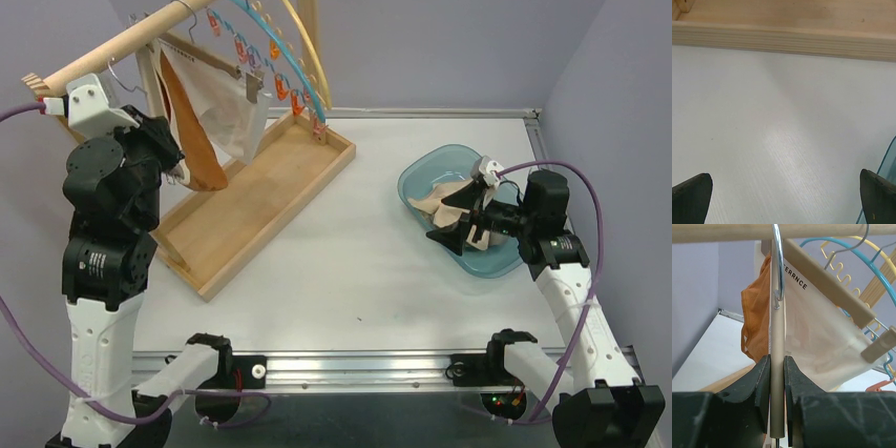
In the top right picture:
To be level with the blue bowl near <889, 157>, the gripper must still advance 0.111 m.
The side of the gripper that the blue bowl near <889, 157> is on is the right.
